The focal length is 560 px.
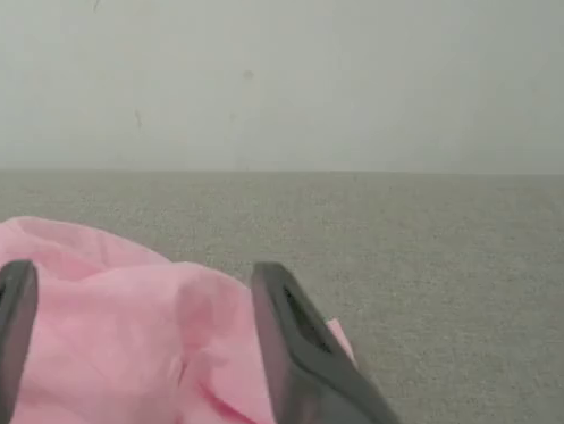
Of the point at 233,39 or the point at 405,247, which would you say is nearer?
the point at 405,247

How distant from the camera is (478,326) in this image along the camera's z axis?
31.2 centimetres

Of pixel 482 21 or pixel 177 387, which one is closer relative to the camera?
pixel 177 387

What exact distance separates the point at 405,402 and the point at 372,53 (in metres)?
0.38

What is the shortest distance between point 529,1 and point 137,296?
475 mm

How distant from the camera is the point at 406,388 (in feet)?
0.90

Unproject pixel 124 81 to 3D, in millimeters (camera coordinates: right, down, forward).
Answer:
(-168, -142, 582)

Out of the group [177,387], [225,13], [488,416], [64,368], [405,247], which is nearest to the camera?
[64,368]

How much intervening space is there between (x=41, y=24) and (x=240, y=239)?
1.174 ft

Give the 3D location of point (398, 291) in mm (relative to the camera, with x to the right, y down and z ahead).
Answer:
(62, 44, 331)

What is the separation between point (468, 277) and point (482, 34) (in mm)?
294

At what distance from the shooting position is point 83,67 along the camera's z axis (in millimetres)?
574

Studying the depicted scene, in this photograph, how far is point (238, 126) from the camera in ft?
2.00

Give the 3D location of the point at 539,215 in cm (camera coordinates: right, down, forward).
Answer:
(16.7, 0.2, 41.8)

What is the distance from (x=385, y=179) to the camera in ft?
1.51

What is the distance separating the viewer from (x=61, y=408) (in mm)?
178

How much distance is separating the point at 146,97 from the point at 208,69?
0.07m

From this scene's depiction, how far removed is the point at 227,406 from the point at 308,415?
148 mm

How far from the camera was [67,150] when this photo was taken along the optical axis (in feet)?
2.07

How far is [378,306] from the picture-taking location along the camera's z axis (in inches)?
12.58

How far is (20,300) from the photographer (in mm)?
88

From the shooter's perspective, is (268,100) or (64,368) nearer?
(64,368)

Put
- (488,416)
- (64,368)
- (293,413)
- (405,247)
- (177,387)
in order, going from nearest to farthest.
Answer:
(293,413), (64,368), (177,387), (488,416), (405,247)
